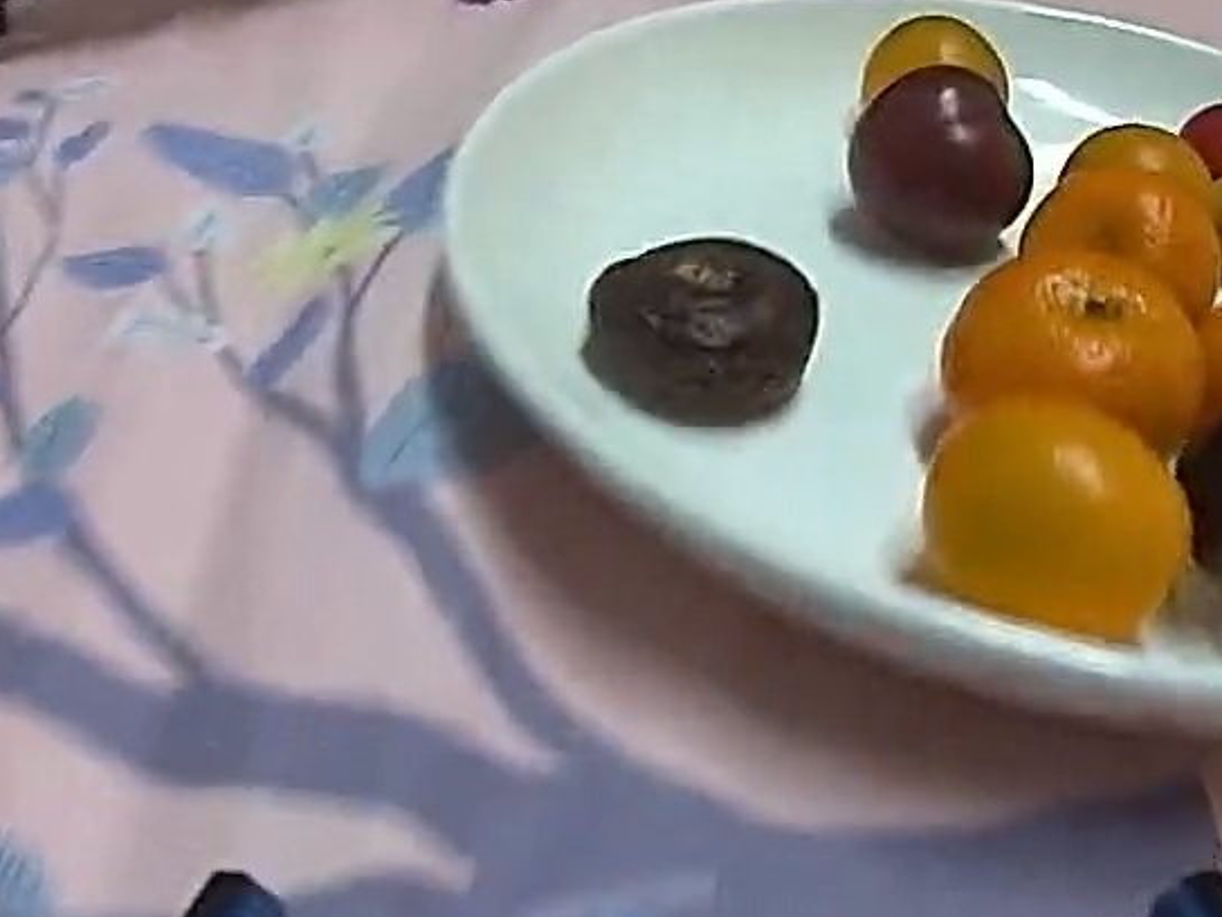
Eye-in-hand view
| the white plate depth from viewpoint (cm) | 32.0 |
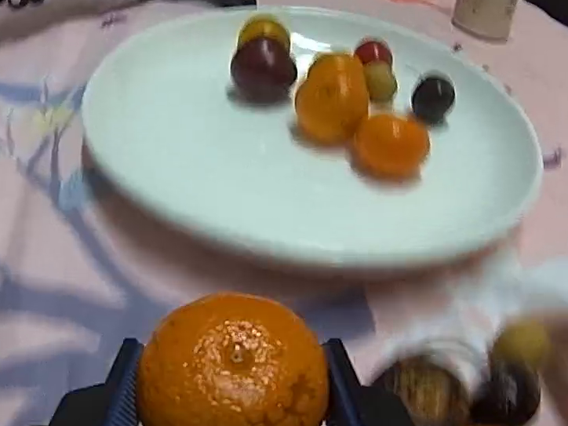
| the white plate depth from viewpoint (cm) | 24.6 |
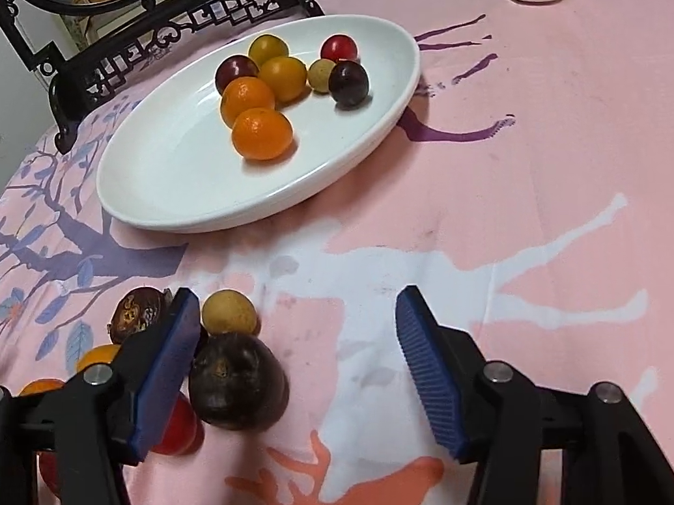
| the red fruit located at [340, 49] depth from viewpoint (cm) | 29.8 |
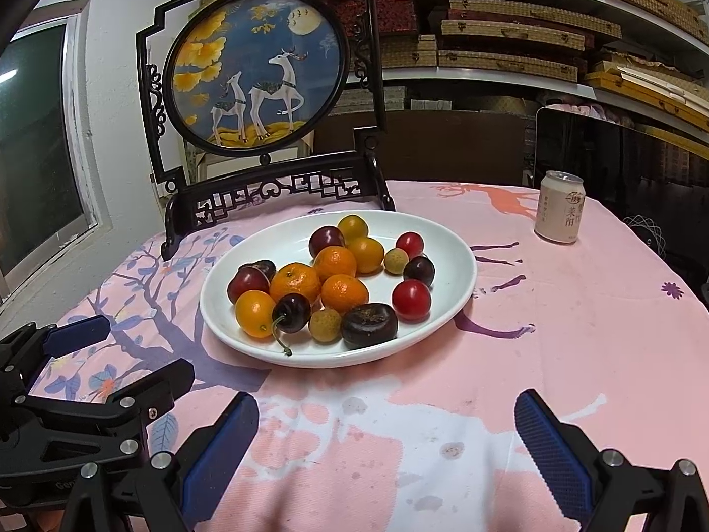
| the white oval plate depth from viewpoint (cm) | 35.0 |
